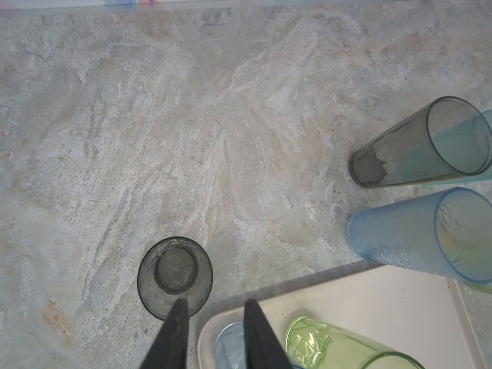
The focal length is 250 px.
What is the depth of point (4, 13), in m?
0.360
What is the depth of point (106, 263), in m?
0.306
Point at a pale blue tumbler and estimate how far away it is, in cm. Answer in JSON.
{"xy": [404, 231], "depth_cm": 26.2}
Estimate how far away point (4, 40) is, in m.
0.351
